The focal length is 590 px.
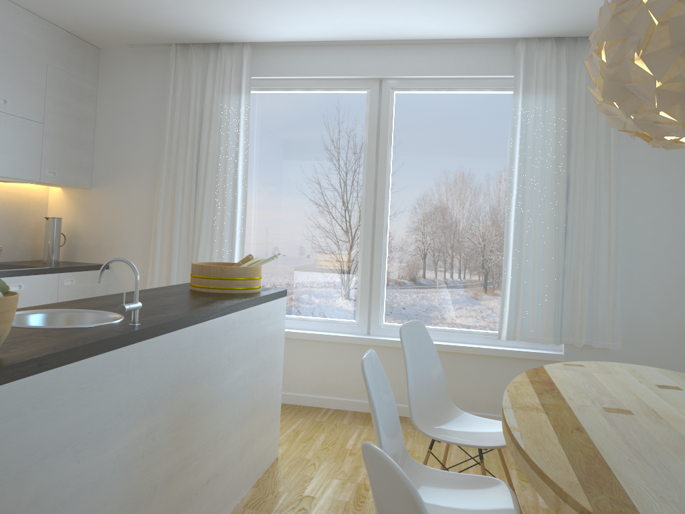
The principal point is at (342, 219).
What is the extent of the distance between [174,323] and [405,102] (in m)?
2.87

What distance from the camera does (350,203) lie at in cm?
448

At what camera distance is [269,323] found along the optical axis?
3103 mm

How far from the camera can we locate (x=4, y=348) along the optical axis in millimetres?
1477

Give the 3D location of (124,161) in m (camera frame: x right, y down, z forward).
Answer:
(-1.75, -0.47, 4.77)

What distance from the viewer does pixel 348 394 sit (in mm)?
4338

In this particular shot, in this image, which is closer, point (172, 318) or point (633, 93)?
point (633, 93)

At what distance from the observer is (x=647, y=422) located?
1.89 meters

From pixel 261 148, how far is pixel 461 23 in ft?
5.77

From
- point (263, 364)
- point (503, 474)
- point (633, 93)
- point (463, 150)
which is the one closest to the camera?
point (633, 93)

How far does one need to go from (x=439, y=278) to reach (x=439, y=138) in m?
1.03

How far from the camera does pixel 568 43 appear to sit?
13.4 ft

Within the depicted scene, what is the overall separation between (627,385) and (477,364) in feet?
6.00

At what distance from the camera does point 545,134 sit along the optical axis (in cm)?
407

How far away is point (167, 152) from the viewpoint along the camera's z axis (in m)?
4.63

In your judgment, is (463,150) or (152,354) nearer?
(152,354)

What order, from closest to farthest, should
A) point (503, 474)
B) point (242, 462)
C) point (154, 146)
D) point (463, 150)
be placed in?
1. point (242, 462)
2. point (503, 474)
3. point (463, 150)
4. point (154, 146)

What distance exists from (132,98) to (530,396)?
390 cm

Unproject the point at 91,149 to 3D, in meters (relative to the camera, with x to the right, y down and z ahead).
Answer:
(-2.03, -0.57, 4.79)

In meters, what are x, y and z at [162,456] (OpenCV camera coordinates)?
(-0.62, 0.81, 2.02)

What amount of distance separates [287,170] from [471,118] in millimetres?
1445

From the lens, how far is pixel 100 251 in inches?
188

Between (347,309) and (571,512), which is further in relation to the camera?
(347,309)
